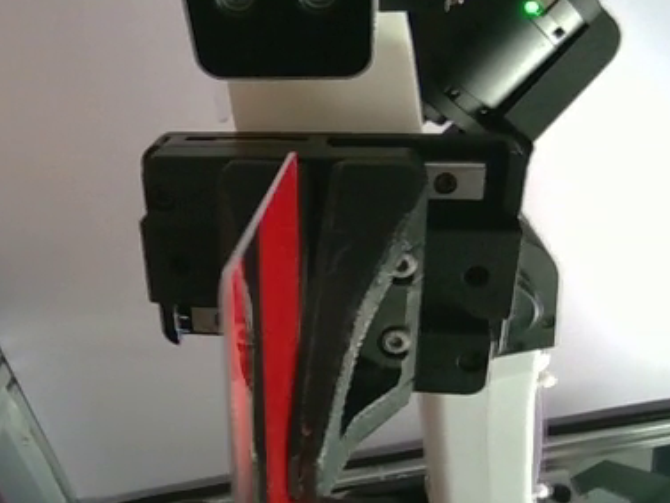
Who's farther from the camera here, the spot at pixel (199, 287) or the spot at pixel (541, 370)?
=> The spot at pixel (541, 370).
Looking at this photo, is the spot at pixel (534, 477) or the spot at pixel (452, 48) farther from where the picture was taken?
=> The spot at pixel (534, 477).
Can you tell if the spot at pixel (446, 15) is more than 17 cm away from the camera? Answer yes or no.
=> Yes.
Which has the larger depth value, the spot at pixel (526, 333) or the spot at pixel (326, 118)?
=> The spot at pixel (526, 333).
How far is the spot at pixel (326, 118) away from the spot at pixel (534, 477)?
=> Around 26.0 cm.
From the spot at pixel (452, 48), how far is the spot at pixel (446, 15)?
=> Around 1.1 cm.
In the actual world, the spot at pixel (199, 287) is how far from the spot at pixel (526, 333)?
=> Around 15.9 cm.
